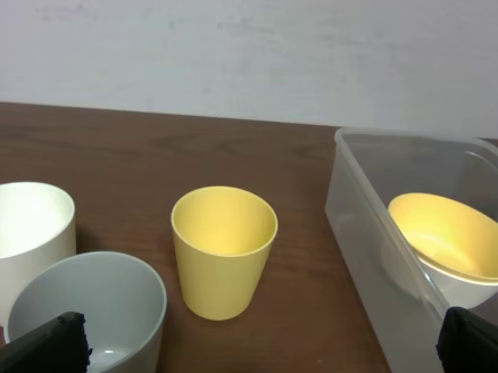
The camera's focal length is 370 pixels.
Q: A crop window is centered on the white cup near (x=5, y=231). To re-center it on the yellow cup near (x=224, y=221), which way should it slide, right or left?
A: right
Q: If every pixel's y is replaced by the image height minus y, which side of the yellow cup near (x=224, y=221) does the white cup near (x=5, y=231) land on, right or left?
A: left
